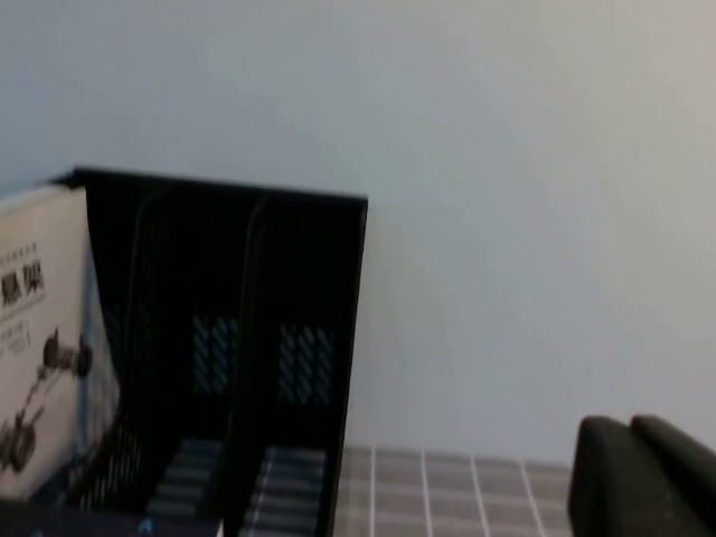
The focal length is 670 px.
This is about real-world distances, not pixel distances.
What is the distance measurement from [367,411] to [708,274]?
31.9 centimetres

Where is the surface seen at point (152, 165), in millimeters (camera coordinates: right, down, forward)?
(-165, -94, 568)

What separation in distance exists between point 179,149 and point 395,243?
0.197 meters

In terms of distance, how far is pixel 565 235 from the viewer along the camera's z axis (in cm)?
56.5

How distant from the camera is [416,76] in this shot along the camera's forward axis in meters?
0.529

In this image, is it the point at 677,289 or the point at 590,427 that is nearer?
the point at 590,427

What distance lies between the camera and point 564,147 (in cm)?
54.0

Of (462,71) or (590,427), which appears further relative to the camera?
(462,71)

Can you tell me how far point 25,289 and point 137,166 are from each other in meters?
0.144

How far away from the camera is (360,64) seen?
52.9 centimetres

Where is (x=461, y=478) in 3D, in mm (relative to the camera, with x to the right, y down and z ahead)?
(102, 183, 613)

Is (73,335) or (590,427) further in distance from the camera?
(73,335)

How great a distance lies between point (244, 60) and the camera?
534 millimetres

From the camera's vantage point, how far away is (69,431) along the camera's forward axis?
557 mm

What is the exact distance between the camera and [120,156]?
56.7 centimetres

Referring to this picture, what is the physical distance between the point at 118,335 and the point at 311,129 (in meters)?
0.255

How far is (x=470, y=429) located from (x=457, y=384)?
50mm

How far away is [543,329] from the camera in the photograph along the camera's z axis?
23.49 inches

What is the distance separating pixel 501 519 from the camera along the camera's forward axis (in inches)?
22.32

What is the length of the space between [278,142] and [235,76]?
61 mm

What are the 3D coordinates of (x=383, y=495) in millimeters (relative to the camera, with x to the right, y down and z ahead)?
(30, 188, 580)
